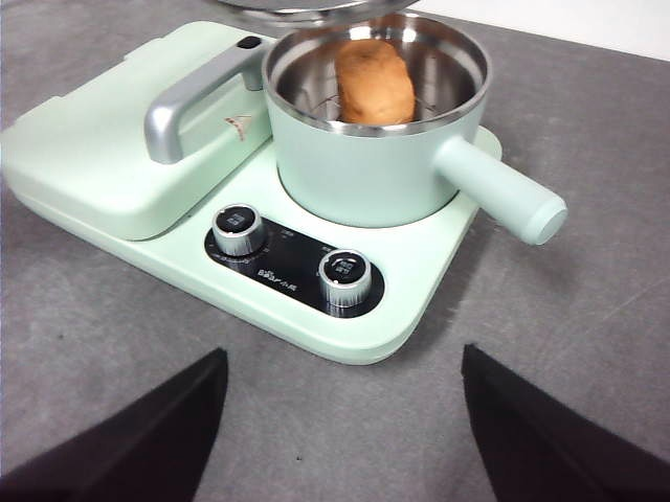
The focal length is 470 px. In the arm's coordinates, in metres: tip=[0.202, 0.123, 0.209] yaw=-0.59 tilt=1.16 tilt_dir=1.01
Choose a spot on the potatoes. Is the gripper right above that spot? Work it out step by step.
Potatoes: pixel (374, 83)
Where the gripper would land: below the picture
Error right in the picture: about 0.017 m
Error up in the picture: about 0.241 m
Picture right, in the arm's axes = (cos(yaw), sin(yaw)) = (cos(-0.59), sin(-0.59)) = (0.831, -0.556)
Picture up, in the arm's axes = (-sin(yaw), cos(yaw)) = (0.556, 0.831)
Move = error right * picture right + error up * picture up = 0.017 * (0.831, -0.556) + 0.241 * (0.556, 0.831) = (0.148, 0.191) m
New position = tip + move = (0.202, 0.123) + (0.148, 0.191) = (0.350, 0.314) m
Distance to move = sqrt(0.148^2 + 0.191^2) = 0.242 m
Lined up (within 0.02 m)? 0.242 >= 0.02, so no
